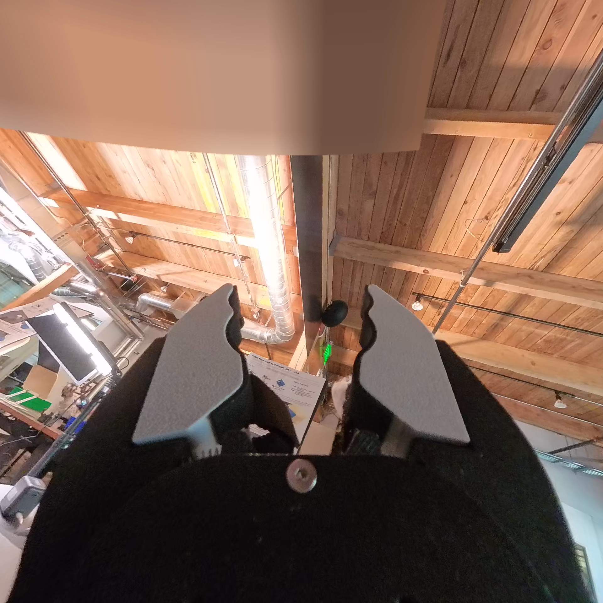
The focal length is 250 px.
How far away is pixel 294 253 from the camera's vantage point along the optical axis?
2.908 meters

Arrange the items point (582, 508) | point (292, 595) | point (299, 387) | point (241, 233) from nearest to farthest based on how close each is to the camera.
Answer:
point (292, 595), point (299, 387), point (241, 233), point (582, 508)

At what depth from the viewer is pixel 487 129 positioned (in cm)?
163.6

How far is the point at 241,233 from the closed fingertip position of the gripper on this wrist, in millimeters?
3123

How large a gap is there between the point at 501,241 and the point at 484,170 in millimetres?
596

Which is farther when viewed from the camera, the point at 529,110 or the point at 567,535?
the point at 529,110

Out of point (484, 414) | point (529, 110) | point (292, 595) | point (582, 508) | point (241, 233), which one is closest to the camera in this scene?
point (292, 595)

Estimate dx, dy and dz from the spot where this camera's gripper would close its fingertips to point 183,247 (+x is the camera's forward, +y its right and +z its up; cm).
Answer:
(412.9, -199.7, 91.2)

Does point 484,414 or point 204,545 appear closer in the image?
point 204,545

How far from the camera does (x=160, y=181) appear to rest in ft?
11.059

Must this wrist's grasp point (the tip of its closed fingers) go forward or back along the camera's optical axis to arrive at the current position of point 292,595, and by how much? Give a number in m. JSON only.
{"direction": "back", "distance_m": 0.108}

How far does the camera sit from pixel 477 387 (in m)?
0.073

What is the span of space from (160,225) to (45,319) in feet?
10.134

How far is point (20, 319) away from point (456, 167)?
290.8 centimetres

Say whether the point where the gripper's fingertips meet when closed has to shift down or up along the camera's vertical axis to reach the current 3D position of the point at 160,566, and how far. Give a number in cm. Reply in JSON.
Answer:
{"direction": "down", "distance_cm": 4.9}

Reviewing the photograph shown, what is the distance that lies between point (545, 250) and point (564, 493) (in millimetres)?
3971

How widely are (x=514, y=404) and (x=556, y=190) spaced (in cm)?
351.4

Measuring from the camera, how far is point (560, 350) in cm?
304.2

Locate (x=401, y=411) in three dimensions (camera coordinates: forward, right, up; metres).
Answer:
(0.066, 0.026, -0.029)

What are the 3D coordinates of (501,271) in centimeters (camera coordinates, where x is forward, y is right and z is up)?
(247.8, 196.1, 29.7)

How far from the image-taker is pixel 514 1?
1420 millimetres

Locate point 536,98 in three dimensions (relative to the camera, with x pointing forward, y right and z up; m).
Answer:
(1.650, 1.531, 1.322)

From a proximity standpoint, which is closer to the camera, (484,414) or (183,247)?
(484,414)

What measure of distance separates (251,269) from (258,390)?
4097 mm

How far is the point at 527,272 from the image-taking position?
8.013ft

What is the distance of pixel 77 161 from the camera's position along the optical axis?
3.679 meters

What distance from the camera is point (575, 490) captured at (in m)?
3.763
